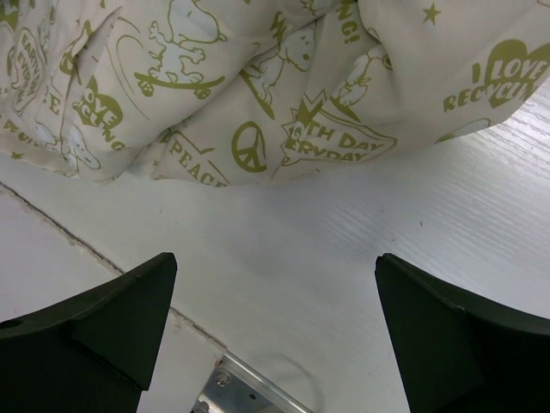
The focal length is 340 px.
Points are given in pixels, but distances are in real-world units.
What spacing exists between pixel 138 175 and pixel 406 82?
212 mm

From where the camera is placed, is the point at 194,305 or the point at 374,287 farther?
the point at 194,305

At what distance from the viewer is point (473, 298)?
9.3 cm

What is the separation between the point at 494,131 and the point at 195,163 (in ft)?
0.571

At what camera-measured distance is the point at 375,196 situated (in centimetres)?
20.9

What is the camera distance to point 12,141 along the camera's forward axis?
29.0 centimetres

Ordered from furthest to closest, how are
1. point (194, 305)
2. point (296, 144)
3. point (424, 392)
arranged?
point (194, 305)
point (296, 144)
point (424, 392)

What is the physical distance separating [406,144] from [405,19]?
0.055 m

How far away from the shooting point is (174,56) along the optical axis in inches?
6.32

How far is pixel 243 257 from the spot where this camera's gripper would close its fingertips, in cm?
11.3

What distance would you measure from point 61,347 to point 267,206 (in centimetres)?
17.4

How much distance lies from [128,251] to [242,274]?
11.4 centimetres

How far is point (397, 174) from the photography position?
200 millimetres

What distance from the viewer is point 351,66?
0.159 metres

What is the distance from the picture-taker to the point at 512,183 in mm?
180

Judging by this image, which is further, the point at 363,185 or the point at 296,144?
the point at 363,185

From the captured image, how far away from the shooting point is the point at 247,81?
19.5cm

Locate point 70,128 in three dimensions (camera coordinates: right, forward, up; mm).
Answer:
(-127, 201, 49)

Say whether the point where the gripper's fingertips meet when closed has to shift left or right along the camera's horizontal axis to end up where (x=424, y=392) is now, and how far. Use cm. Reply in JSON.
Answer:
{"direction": "right", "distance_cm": 4.6}

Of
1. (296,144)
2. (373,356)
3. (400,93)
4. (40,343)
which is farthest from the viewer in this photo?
(373,356)

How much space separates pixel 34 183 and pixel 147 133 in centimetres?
20.3

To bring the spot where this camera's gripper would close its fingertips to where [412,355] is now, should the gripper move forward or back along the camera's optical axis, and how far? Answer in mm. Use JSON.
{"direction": "back", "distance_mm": 39}

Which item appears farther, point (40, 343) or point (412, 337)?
point (412, 337)

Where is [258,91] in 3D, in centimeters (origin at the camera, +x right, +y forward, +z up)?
(-1.3, 19.3, 6.8)

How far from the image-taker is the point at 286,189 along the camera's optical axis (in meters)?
0.229

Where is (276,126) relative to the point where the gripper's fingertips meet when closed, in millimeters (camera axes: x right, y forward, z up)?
(0, 41, 68)

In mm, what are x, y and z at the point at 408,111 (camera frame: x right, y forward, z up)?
(56, 147, 43)
